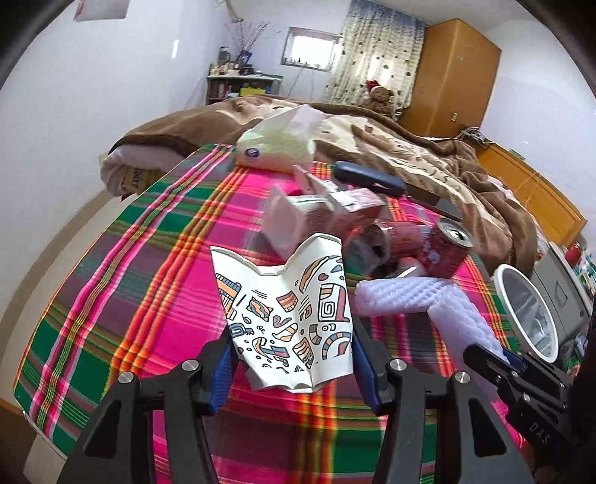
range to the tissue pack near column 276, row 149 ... 14 inches
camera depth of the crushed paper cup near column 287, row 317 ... 4 inches
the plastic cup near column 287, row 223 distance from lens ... 9 inches
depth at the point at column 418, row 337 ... 8 inches
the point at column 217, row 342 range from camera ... 4 inches
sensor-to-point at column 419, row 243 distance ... 9 inches
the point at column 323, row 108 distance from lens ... 52 inches
